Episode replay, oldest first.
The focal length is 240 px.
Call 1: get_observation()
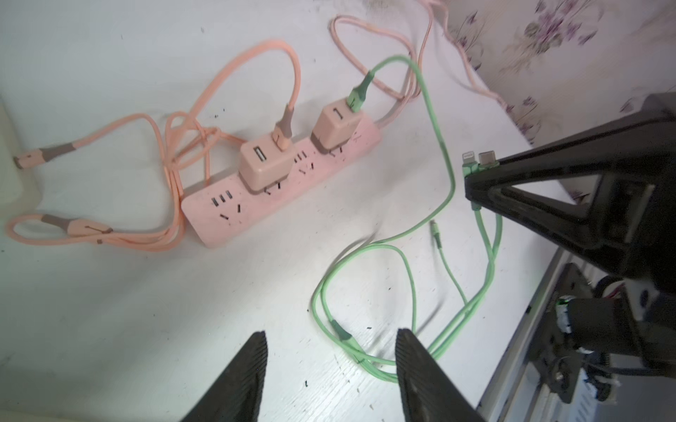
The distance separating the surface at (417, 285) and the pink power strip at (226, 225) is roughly nine inches.
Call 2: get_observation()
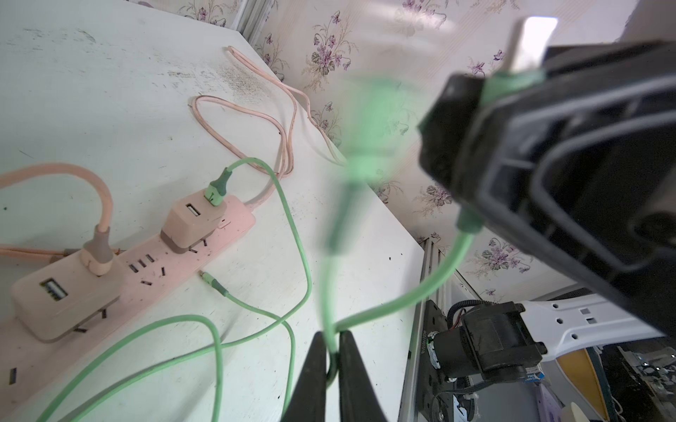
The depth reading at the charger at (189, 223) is seven inches.
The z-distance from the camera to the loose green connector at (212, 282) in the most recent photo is nine inches.
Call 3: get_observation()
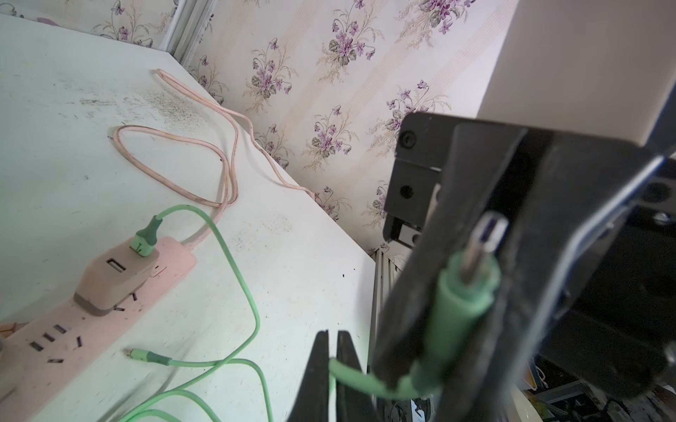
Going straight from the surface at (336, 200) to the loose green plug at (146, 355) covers twenty-one inches.
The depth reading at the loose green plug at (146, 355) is eight inches.
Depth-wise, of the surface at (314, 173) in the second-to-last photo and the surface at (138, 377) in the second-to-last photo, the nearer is the surface at (138, 377) in the second-to-last photo.
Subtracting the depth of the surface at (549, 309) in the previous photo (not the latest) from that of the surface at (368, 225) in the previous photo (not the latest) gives seven inches.
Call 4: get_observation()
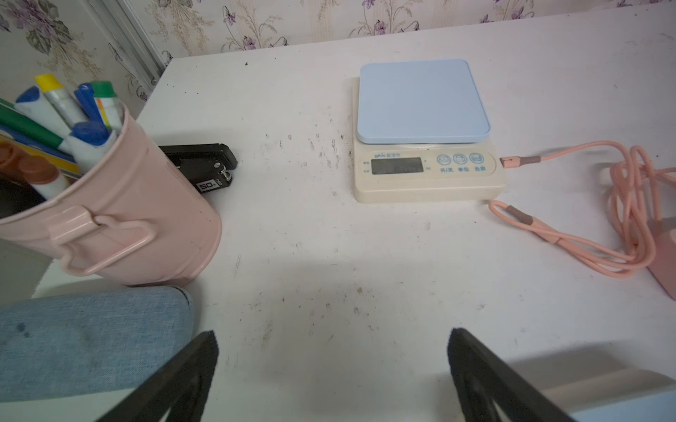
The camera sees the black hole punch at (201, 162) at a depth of ten inches.
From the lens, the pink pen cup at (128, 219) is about five inches away.
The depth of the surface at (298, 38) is sixteen inches.
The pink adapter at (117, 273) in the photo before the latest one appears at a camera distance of seven inches.
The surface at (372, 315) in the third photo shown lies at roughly nineteen inches from the camera.
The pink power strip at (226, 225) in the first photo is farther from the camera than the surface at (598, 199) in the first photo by three inches.
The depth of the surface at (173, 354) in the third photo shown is nine inches.
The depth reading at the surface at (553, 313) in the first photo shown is thirteen inches.
